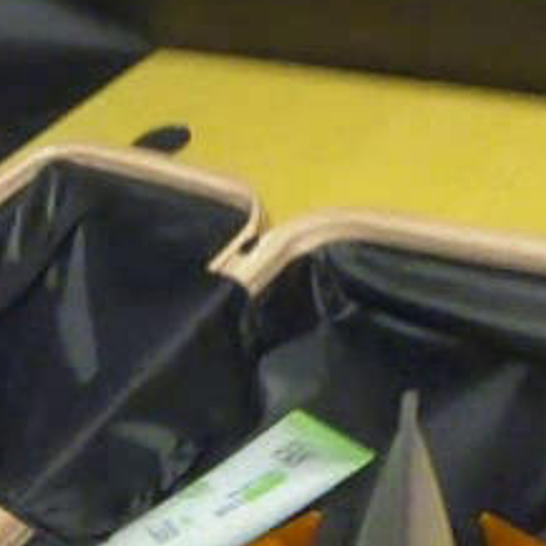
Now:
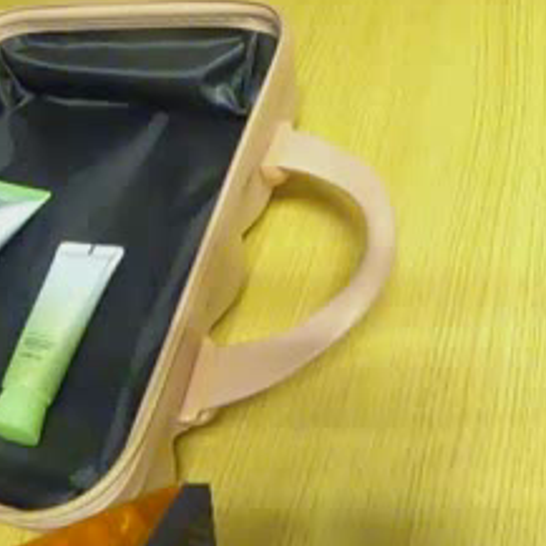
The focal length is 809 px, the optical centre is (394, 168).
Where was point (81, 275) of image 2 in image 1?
out of view
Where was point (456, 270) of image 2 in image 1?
out of view
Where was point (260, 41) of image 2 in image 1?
out of view
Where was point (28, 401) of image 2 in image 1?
out of view
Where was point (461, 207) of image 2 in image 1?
out of view
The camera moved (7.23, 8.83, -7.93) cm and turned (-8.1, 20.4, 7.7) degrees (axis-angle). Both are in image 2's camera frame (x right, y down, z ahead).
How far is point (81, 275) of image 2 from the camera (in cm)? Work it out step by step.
In image 1: out of view, so can't triangulate
Estimated depth ~ 38.1 cm
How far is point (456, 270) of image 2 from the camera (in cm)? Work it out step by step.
In image 1: out of view, so can't triangulate
Estimated depth ~ 38.8 cm
